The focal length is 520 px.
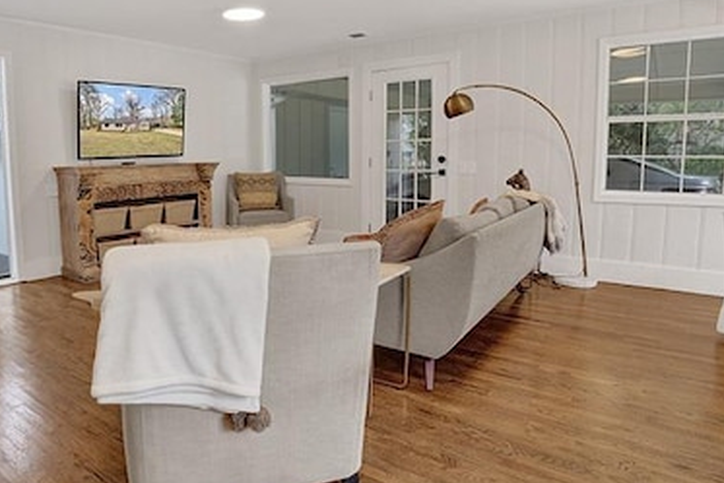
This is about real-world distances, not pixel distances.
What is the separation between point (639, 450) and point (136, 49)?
16.3 feet

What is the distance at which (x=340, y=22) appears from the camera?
450cm

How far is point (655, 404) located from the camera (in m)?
2.64

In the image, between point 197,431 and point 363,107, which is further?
point 363,107

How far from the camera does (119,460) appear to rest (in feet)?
6.11

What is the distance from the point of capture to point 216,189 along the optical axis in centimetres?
601

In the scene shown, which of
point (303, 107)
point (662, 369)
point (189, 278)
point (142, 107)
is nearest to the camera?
point (189, 278)

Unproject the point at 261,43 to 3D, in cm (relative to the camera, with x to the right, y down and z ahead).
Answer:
(-109, -211, 524)

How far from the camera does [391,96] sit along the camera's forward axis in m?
5.51

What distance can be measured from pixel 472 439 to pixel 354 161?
4.01 metres

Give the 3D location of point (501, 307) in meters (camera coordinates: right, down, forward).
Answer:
(0.95, 0.46, 4.07)

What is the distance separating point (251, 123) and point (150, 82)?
1.62 m

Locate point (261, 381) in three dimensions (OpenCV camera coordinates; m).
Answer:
(-0.29, 0.38, 1.41)

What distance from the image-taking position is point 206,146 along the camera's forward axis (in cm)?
577

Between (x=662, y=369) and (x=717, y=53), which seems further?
(x=717, y=53)

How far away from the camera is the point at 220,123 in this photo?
5908mm

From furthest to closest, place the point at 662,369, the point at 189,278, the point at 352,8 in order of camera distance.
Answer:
the point at 352,8 → the point at 662,369 → the point at 189,278

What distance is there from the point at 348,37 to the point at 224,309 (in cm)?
448

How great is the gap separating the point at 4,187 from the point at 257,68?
3381 mm

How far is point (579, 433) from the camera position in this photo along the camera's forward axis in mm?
2346

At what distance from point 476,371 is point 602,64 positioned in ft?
10.0

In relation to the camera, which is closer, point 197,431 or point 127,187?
point 197,431

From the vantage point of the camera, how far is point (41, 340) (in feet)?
9.49
